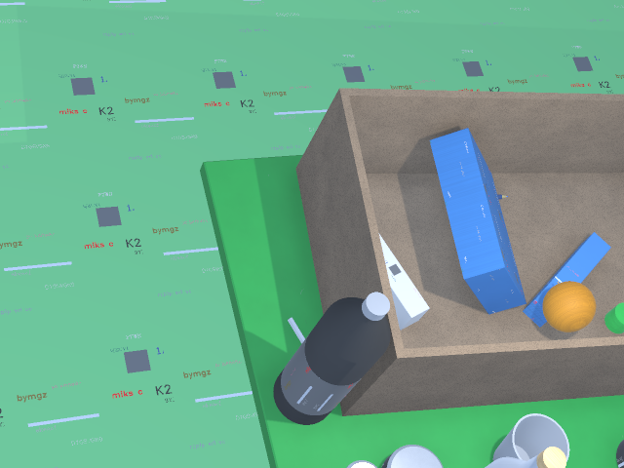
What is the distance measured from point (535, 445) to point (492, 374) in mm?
159

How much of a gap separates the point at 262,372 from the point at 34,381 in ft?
2.94

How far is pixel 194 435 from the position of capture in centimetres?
243.1

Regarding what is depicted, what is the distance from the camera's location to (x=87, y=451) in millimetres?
2351

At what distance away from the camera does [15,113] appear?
8.723ft

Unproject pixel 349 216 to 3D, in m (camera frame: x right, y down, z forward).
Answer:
(0.051, -0.023, 1.609)

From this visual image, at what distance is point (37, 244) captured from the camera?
252.7cm

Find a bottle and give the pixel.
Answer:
(333,358)

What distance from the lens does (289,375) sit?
1.57 meters

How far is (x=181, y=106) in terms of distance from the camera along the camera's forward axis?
279.7cm

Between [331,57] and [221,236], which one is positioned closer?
[221,236]

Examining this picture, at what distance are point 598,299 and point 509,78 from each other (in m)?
1.38

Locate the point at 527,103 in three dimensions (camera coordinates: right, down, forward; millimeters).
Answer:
(318, -191, 1740)

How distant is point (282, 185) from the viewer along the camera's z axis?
5.899 feet

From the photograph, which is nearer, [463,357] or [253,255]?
[463,357]

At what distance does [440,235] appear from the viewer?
1.84 m

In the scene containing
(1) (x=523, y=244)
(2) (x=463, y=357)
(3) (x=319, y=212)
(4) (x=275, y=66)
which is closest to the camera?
(2) (x=463, y=357)

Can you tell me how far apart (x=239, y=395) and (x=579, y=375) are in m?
1.00
